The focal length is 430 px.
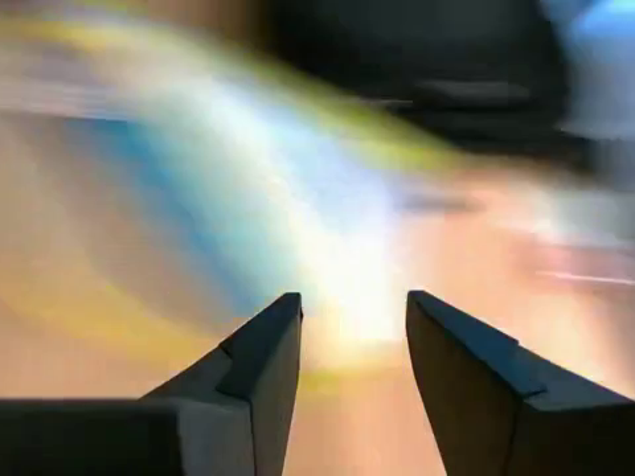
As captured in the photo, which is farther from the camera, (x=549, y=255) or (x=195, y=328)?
(x=549, y=255)

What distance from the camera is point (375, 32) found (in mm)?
381

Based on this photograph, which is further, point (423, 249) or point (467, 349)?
point (423, 249)

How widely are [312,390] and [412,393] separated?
7.9 centimetres

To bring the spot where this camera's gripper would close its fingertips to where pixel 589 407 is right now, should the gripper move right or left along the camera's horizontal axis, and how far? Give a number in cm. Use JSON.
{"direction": "right", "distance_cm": 1.9}

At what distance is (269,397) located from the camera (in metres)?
0.066

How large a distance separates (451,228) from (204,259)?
23.3 cm

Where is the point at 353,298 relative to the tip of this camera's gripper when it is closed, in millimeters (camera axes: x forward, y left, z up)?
(218, -17, -27)

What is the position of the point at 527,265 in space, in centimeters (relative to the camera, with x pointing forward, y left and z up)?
(42.6, -20.9, -2.7)

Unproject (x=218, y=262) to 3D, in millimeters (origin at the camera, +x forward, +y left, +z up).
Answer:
(295, 68, -17)

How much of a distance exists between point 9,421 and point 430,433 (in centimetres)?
31.8

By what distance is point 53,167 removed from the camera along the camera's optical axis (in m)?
0.278

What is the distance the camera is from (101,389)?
0.237m

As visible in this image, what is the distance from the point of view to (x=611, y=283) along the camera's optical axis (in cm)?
46.9

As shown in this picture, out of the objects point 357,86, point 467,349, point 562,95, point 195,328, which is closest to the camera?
point 467,349

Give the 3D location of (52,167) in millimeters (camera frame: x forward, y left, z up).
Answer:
(277, 173, 46)

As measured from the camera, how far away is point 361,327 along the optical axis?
0.320 m

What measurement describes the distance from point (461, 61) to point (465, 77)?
0.028 m

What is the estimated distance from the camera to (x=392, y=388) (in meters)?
0.310

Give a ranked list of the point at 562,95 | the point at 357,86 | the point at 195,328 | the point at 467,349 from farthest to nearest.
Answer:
the point at 562,95 → the point at 357,86 → the point at 195,328 → the point at 467,349

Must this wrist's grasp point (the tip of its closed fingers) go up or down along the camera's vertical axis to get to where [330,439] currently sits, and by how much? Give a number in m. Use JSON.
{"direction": "down", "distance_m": 0.112}

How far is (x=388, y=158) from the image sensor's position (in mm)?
398

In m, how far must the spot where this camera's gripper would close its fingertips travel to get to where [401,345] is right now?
0.234

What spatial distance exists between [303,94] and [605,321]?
0.381 meters

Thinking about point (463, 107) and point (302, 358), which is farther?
point (463, 107)

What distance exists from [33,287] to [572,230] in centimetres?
50.7

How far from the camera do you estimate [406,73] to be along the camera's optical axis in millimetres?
373
